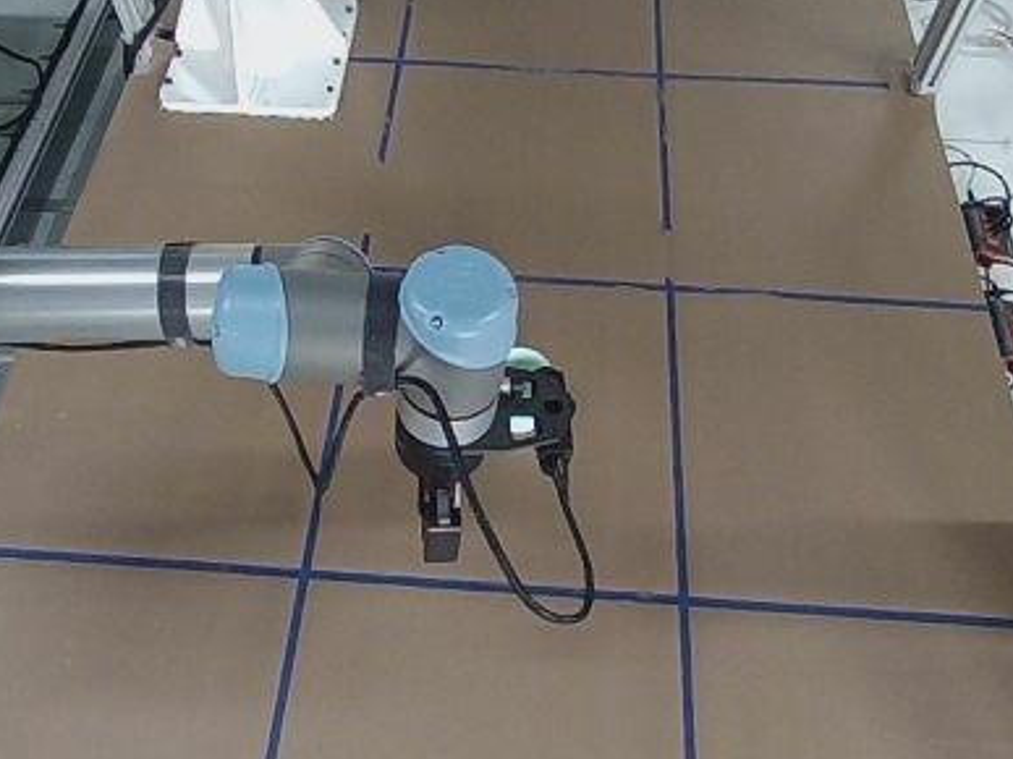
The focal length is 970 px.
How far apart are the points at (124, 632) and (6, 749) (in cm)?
14.3
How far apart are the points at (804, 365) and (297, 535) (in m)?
0.631
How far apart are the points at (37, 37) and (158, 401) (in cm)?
187.9
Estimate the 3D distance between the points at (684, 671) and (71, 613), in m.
0.631
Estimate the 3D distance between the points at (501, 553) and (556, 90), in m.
0.728
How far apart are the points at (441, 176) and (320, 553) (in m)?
0.557
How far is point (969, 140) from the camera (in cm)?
153.9
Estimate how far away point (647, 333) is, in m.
1.199
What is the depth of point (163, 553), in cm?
103.6
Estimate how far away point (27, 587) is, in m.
1.015
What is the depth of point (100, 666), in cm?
97.1
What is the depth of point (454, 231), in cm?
129.9
